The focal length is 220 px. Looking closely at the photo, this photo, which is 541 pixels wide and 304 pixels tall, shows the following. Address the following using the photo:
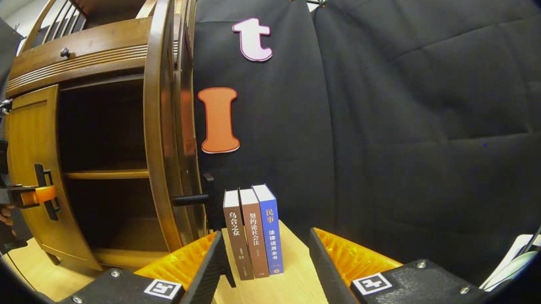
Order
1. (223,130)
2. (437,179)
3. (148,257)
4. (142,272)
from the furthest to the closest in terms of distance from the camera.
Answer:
(223,130)
(437,179)
(148,257)
(142,272)

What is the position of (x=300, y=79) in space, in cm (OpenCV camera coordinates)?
(15.7, -41.5, 101.0)

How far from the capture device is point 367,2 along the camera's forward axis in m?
0.691

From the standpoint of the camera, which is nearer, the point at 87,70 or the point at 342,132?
the point at 87,70

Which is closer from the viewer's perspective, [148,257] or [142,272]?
[142,272]

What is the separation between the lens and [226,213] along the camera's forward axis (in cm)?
46.4

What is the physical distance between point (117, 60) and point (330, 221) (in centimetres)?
117.6

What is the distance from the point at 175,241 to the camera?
12.4 centimetres

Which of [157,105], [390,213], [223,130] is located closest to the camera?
[157,105]

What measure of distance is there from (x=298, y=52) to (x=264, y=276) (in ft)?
3.725

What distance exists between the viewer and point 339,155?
102.2 centimetres

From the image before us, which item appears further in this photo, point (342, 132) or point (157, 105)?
point (342, 132)

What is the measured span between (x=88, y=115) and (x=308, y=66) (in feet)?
3.537

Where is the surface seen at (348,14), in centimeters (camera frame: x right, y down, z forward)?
(42.5, -79.3, 82.7)

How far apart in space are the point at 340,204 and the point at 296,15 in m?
1.248

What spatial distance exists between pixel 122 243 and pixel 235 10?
1337mm

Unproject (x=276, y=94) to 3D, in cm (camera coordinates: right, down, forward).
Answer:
(3.2, -31.3, 98.8)

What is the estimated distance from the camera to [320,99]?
1031 millimetres

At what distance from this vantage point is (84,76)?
0.287m

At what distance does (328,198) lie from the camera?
1.054m

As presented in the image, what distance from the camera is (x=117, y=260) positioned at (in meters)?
0.384

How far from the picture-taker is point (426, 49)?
1.710 ft

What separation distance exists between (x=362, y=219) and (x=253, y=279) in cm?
61.8
